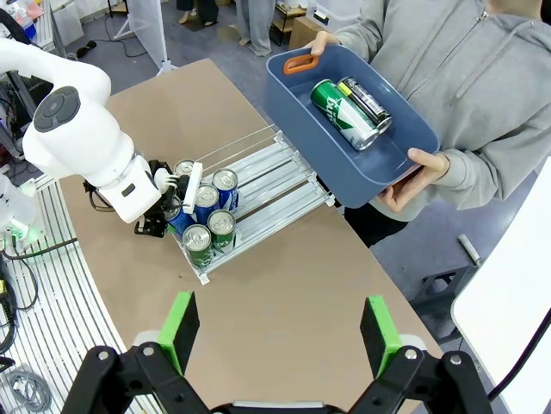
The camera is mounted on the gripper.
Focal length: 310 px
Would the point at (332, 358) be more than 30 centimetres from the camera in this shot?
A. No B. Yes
B. Yes
